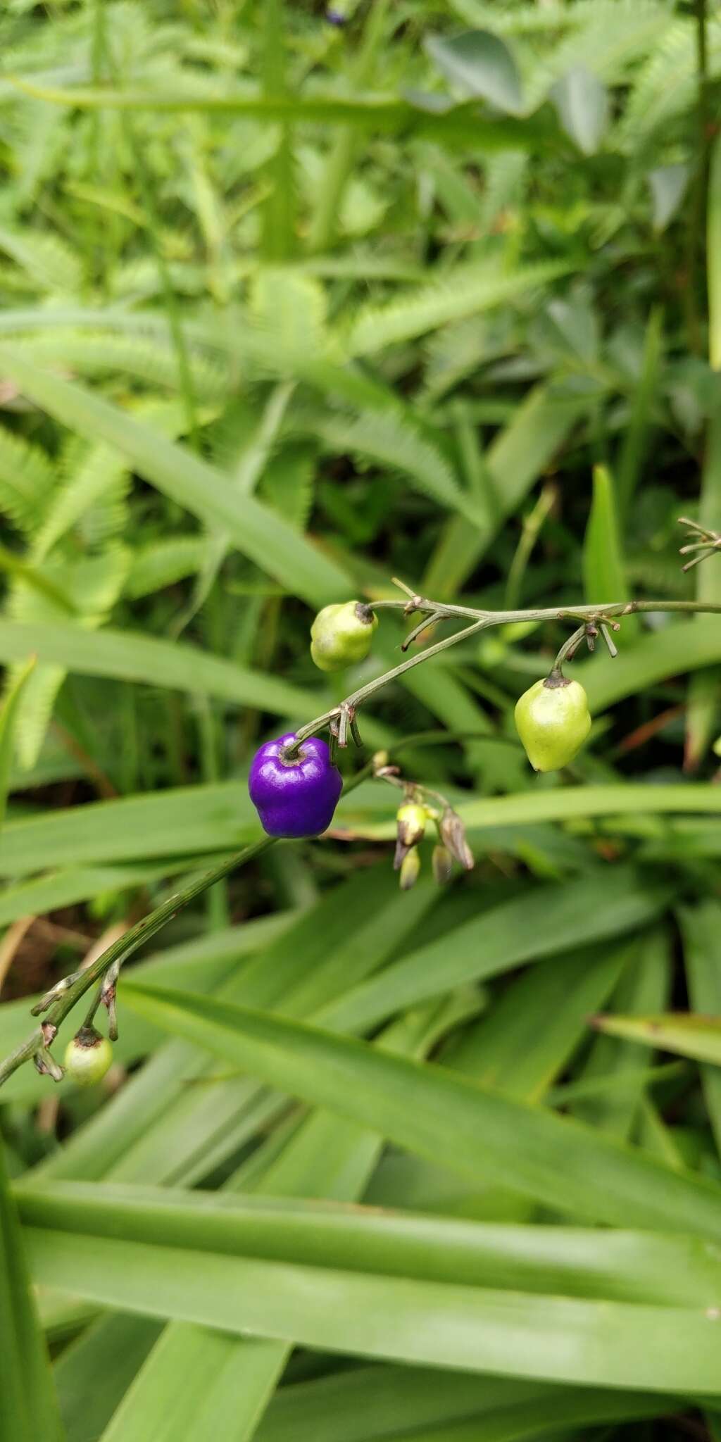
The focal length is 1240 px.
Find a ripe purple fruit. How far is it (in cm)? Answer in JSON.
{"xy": [294, 788], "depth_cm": 13.8}
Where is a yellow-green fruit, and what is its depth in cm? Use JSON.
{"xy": [553, 723], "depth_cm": 13.6}
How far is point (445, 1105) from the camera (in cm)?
20.1
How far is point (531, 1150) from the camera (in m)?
0.198
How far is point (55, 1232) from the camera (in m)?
0.198
